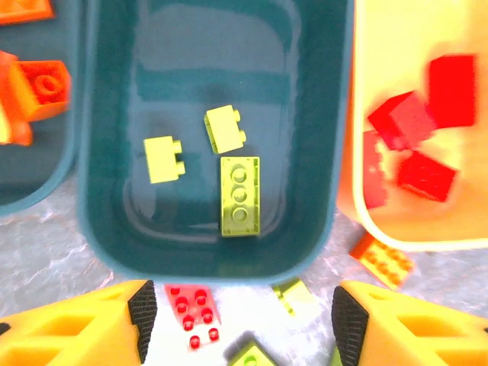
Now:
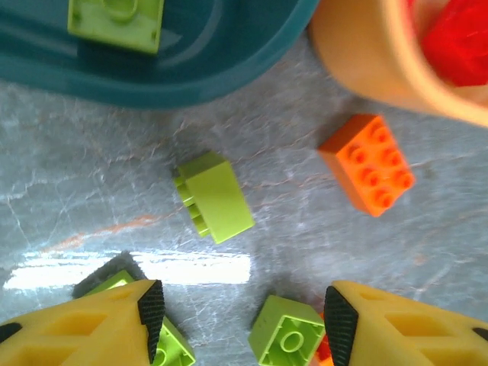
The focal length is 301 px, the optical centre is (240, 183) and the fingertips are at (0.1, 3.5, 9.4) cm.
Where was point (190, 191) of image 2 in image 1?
[285, 298]
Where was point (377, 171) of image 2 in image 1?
[387, 264]
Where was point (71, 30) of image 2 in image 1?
[222, 236]
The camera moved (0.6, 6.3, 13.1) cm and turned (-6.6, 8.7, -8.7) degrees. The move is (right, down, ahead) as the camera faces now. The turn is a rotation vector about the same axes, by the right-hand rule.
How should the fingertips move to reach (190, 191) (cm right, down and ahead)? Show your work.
In image 1: (285, 298)
Lens distortion: small
Without the rotation = (285, 298) rotated by (6.6, -8.7, 8.7) degrees = (224, 261)
Shift in y = 261 - 191 = 70 px
Pixels from centre = 261 - 183 = 78 px
Depth = (focal length * move down - pixels from centre * move ahead) / shift = (301 * 6.3 - 78 * 13.1) / 70 = (1896.3 - 1021.8) / 70 = 874.5 / 70 = 12.5 cm
Right of the camera = (x - centre x) * depth / focal length = (190 - 240) * 12.5 / 301 = -2.1 cm
Down from the camera = (y - centre y) * depth / focal length = (191 - 183) * 12.5 / 301 = 0.3 cm
Offset = (right, down, depth) - fingertips = (-2.1, 0.3, 12.5) - (0.1, 3.5, 9.4) = (-2.2, -3.2, 3.1) cm
Would the fingertips close on that exact spot? no
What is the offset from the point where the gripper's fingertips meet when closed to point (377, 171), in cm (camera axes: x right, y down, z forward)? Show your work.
In image 1: (387, 264)
Lens distortion: small
Without the rotation = (387, 264) rotated by (6.6, -8.7, 8.7) degrees = (321, 241)
Shift in y = 241 - 171 = 70 px
Pixels from centre = 241 - 183 = 58 px
Depth = (focal length * move down - pixels from centre * move ahead) / shift = (301 * 6.3 - 58 * 13.1) / 70 = (1896.3 - 759.8) / 70 = 1136.5 / 70 = 16.2 cm
Right of the camera = (x - centre x) * depth / focal length = (377 - 240) * 16.2 / 301 = 7.4 cm
Down from the camera = (y - centre y) * depth / focal length = (171 - 183) * 16.2 / 301 = -0.6 cm
Offset = (right, down, depth) - fingertips = (7.4, -0.6, 16.2) - (0.1, 3.5, 9.4) = (7.3, -4.1, 6.8) cm
Would the fingertips close on that exact spot? no
